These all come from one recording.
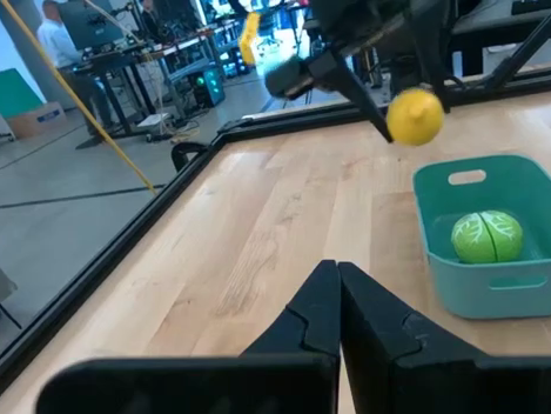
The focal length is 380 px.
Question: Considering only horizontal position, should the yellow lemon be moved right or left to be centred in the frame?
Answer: Left

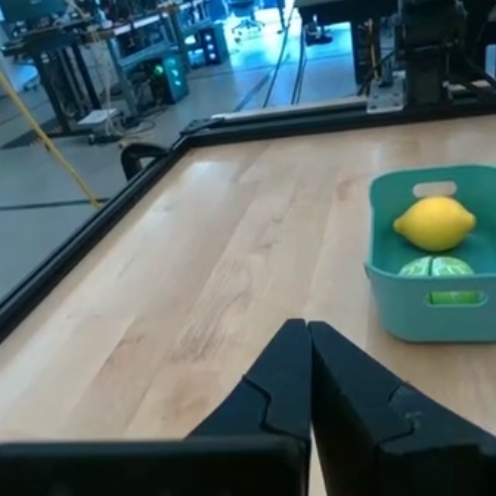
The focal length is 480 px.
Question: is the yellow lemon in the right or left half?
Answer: Right

